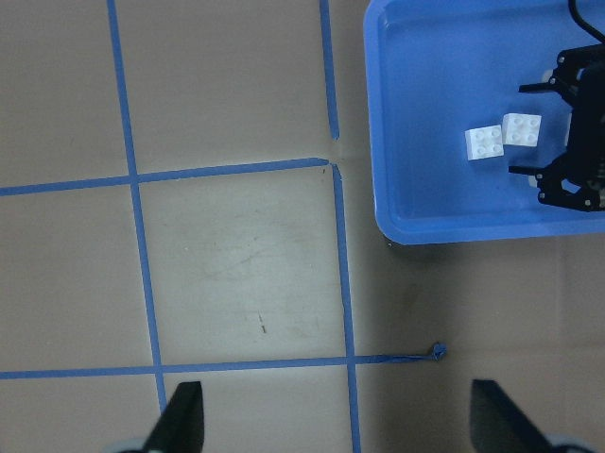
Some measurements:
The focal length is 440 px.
the white block seen at <484, 141> distance from lens (metres) = 0.462
the white block seen at <484, 141> aperture needed (metres) = 0.035
